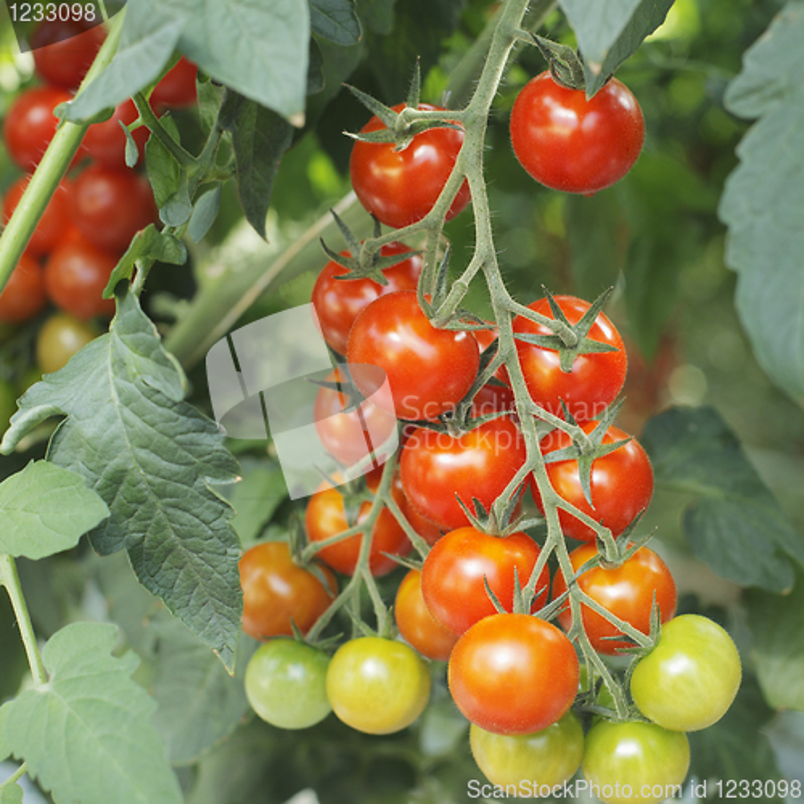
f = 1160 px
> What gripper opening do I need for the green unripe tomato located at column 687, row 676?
2.5cm.
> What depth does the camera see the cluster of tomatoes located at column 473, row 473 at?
26.6cm.
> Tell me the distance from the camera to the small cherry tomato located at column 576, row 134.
26.4cm.
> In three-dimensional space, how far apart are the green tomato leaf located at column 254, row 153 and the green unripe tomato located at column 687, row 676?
15.6cm.
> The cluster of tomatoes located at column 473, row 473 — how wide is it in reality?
9.3cm.
